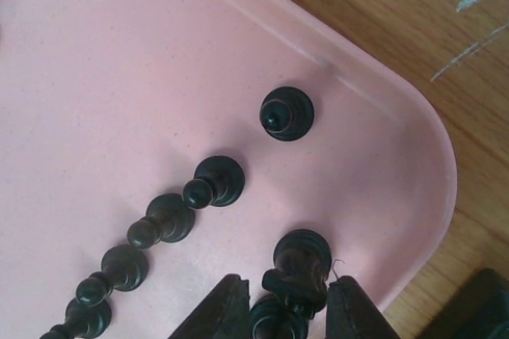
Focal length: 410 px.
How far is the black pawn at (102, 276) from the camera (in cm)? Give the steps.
Physical size ≈ 2.2 cm
Edge pixels: (77, 287), (146, 259)
Apparent size = √((146 − 77)² + (287 − 259)²) = 74 px
Depth = focal length × physical size ÷ apparent size = 410 × 2.2 ÷ 74 = 12.2 cm
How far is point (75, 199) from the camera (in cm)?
13.8
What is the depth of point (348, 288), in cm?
8.0
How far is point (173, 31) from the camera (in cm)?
12.4
